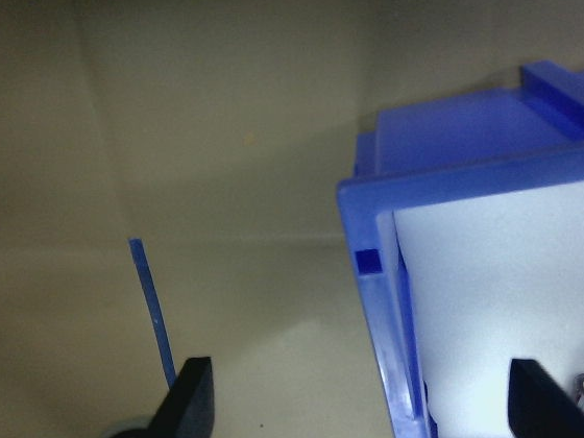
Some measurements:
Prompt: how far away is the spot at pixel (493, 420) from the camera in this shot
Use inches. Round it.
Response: The spot at pixel (493, 420) sits 14 inches from the camera.

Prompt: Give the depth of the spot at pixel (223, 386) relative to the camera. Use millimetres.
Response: The camera sees the spot at pixel (223, 386) at a depth of 400 millimetres.

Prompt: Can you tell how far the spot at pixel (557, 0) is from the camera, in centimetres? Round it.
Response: The spot at pixel (557, 0) appears at a camera distance of 24 centimetres.

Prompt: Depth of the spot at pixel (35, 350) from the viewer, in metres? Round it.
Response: The distance between the lens and the spot at pixel (35, 350) is 0.42 metres.

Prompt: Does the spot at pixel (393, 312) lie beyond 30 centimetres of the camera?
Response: No.

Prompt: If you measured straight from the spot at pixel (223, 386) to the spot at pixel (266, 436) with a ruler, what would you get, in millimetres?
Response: A string stretched from the spot at pixel (223, 386) to the spot at pixel (266, 436) would measure 63 millimetres.

